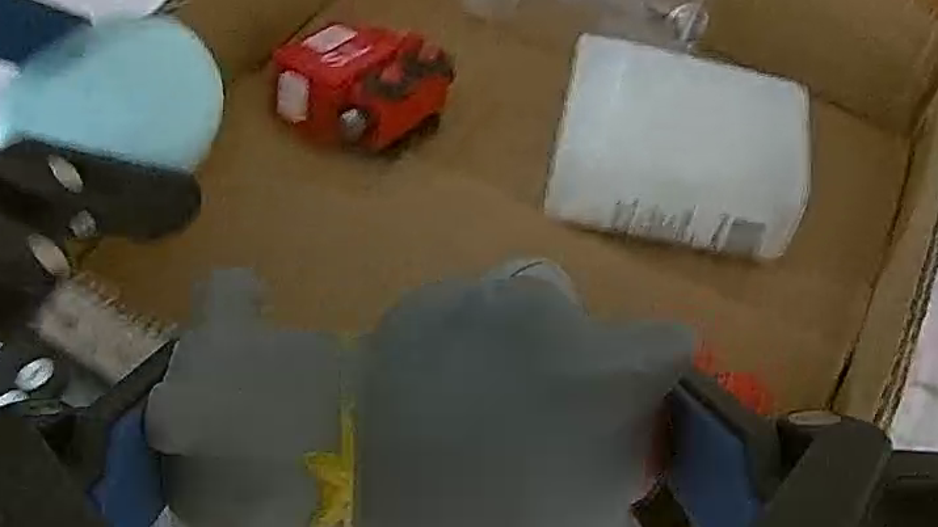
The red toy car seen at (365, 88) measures 0.060 m across.
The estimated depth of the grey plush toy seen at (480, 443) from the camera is 0.117 m.
